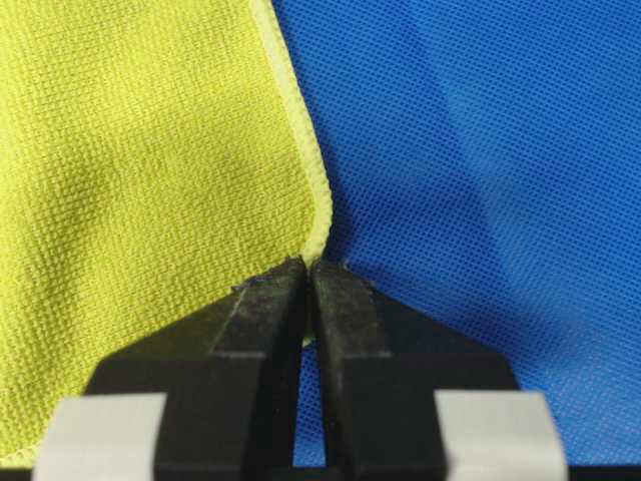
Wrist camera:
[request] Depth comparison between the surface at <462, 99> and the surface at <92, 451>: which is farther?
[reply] the surface at <462, 99>
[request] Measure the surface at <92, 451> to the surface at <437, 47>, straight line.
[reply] approximately 13.7 cm
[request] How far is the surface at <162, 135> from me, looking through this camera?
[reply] approximately 15.6 cm
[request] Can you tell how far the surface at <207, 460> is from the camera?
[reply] approximately 7.7 cm
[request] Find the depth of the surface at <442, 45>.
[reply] approximately 17.1 cm
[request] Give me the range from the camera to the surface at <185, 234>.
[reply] approximately 15.5 cm
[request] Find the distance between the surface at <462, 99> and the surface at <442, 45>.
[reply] approximately 1.5 cm
